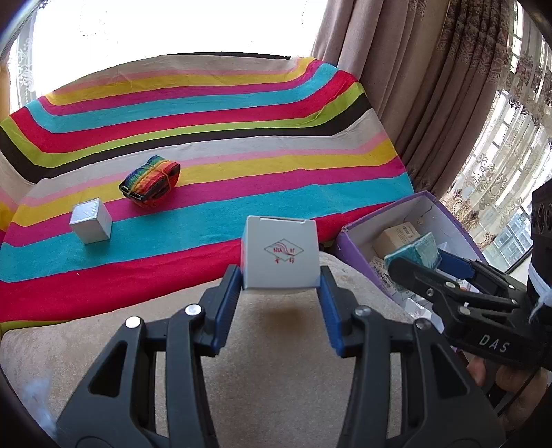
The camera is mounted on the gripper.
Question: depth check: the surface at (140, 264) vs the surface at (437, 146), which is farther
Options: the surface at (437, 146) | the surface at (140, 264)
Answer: the surface at (437, 146)

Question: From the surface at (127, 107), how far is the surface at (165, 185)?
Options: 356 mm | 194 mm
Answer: 356 mm

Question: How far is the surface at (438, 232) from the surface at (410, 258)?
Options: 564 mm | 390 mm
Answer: 390 mm

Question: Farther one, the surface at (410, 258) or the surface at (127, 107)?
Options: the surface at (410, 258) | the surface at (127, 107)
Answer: the surface at (127, 107)

